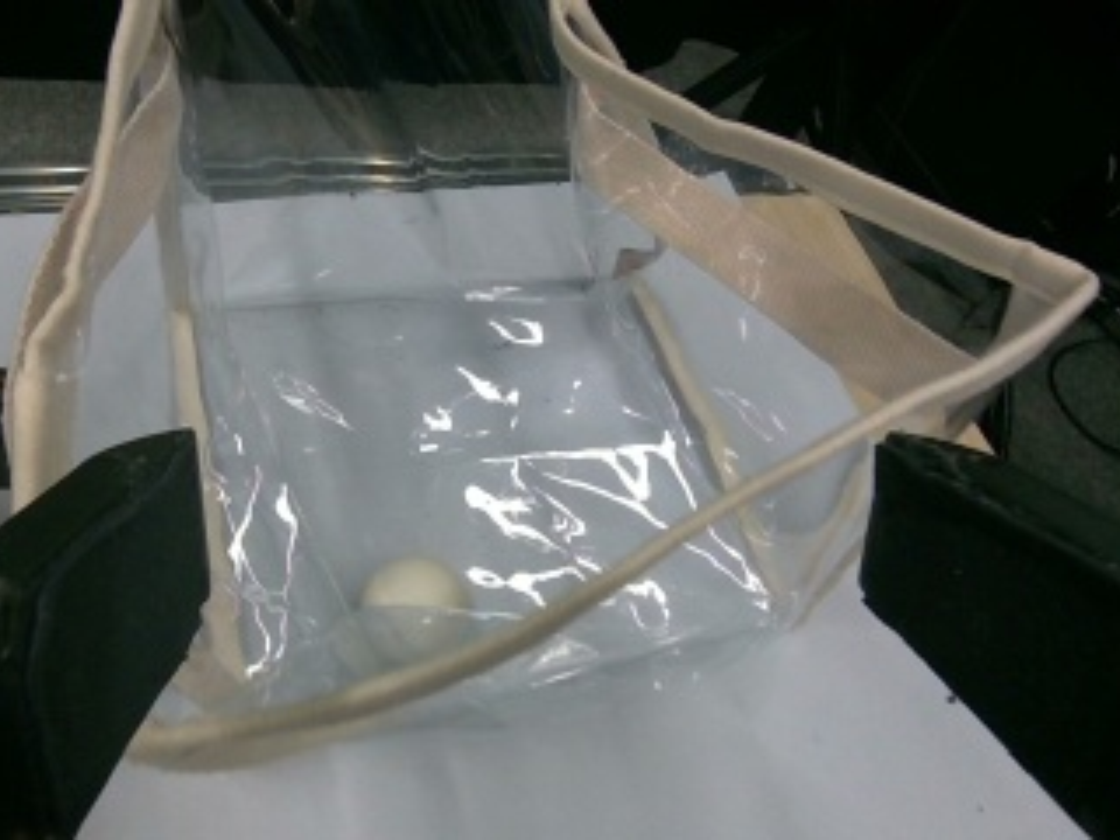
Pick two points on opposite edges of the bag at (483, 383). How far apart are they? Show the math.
Real size ≈ 19.7 cm
Edge pixels: (12, 383), (995, 383)
Apparent size = 995 − 12 = 983 px
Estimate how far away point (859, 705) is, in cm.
32.8
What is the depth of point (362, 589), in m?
0.309
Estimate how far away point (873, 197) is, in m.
0.198
